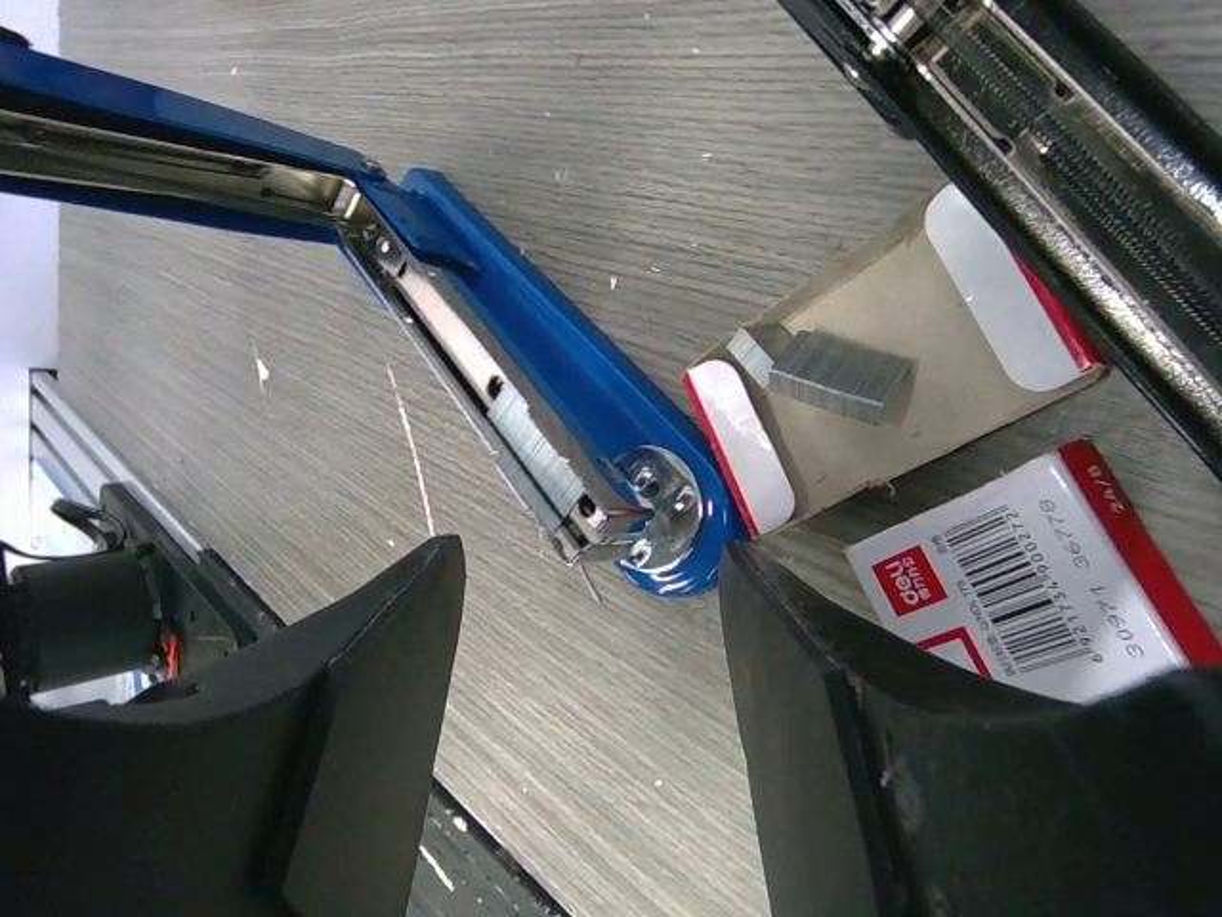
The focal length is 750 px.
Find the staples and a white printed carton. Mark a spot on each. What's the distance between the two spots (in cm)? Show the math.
Staples: pixel (833, 371), depth ≈ 13.7 cm
White printed carton: pixel (1012, 593), depth ≈ 11.9 cm
Difference in the image plane ≈ 4.4 cm
Depth difference = 13.7 - 11.9 = 1.8 cm
Straight-line distance = √(difference in the image plane² + depth difference²) = √(4.4² + 1.8²) = 4.8 cm
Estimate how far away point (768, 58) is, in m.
0.153
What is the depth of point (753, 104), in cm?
15.6
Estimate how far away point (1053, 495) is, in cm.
11.5
